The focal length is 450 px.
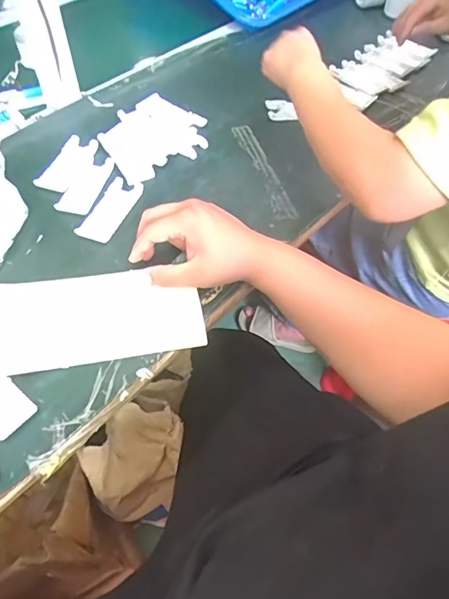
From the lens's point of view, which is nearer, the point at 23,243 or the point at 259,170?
the point at 23,243

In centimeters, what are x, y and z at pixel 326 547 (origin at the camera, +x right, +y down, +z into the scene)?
(7.0, 17.1, 31.2)

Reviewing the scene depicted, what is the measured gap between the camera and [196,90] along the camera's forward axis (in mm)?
723

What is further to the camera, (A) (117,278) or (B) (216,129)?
(B) (216,129)

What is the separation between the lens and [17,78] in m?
0.721

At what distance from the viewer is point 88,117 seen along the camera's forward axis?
0.655 m

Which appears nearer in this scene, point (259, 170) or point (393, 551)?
point (393, 551)

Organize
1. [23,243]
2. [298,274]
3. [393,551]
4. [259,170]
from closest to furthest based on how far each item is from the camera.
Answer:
[393,551] < [298,274] < [23,243] < [259,170]

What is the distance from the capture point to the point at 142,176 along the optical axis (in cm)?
60.5

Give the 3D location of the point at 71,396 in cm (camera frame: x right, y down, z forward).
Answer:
(-14.3, 9.0, 42.3)

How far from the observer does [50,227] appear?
55.0 centimetres

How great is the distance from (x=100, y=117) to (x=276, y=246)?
1.185 ft

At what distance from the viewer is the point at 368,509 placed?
0.316 metres

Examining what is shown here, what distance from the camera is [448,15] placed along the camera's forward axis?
619mm

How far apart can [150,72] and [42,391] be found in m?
0.541

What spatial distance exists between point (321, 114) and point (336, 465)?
1.212ft

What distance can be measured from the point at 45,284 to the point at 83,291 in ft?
0.142

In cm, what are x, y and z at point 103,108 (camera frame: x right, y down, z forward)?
(-18.1, -28.5, 67.7)

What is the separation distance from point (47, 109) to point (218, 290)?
42.9 centimetres

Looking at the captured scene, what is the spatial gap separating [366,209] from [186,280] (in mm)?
214

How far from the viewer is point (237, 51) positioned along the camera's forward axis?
79.6 cm

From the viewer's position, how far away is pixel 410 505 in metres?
0.296

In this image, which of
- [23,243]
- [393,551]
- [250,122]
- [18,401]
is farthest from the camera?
[250,122]
